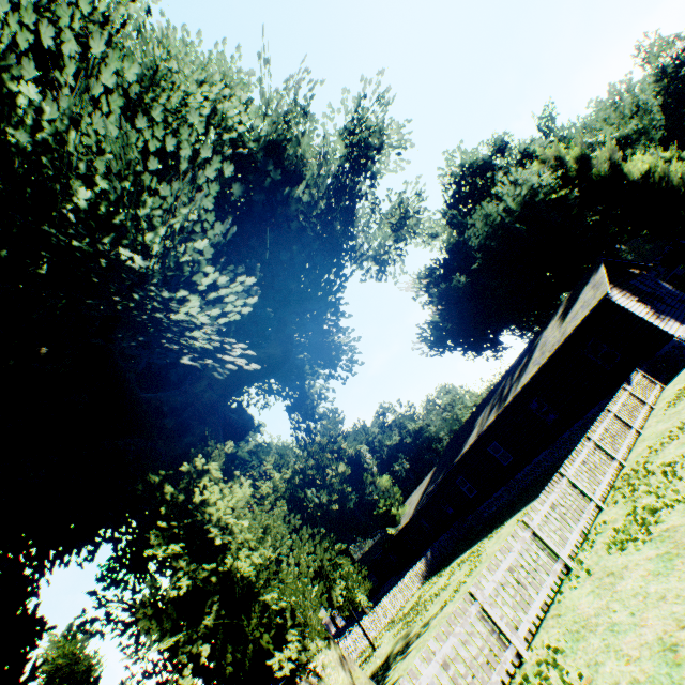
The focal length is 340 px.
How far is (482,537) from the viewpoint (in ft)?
73.8

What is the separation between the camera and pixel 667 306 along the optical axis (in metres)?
19.6

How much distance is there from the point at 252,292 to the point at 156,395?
21.4ft

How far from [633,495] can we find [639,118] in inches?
1429

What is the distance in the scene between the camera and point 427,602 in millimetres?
19000

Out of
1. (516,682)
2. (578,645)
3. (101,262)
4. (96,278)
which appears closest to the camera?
(578,645)

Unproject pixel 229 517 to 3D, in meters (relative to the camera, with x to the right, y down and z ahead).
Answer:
(-2.82, 4.37, 8.55)

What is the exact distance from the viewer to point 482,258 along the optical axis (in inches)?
1388

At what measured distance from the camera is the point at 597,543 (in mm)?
7801

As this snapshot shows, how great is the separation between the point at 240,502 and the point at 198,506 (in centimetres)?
104

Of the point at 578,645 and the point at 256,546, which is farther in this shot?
the point at 256,546

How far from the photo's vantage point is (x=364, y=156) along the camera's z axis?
79.4ft

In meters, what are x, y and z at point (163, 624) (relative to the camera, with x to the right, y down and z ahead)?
(-3.25, 5.11, 6.21)

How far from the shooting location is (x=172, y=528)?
7.39 m

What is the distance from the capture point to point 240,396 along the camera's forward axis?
26938mm

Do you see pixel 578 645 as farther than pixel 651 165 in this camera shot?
No

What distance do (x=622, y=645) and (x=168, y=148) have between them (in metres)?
13.6

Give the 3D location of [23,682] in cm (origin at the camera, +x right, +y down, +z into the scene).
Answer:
(-1464, 1557, 1570)

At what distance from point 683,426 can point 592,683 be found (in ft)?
27.3

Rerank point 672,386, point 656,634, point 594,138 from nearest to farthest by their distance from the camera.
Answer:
point 656,634
point 672,386
point 594,138

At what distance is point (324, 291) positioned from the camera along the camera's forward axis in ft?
62.3

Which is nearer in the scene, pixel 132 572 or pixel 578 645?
pixel 578 645

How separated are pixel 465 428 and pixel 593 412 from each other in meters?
11.8
